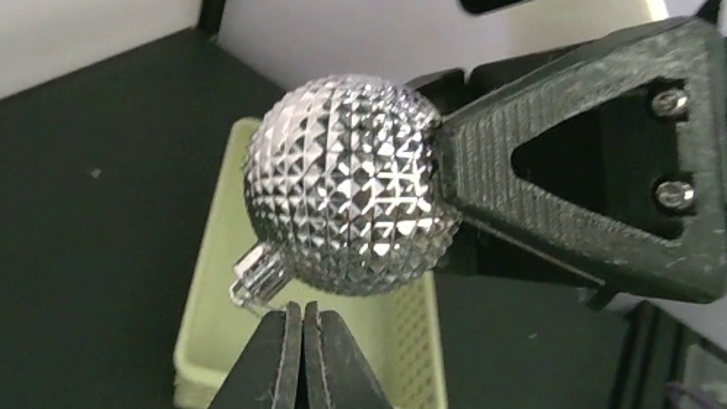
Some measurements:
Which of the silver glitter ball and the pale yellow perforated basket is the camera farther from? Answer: The pale yellow perforated basket.
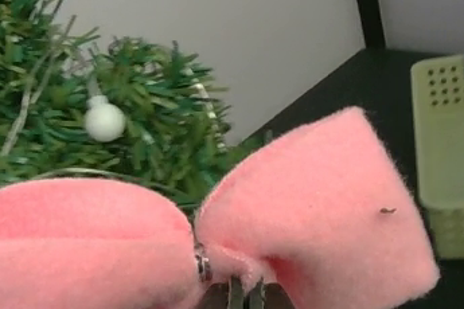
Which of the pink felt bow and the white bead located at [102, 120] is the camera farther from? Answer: The white bead.
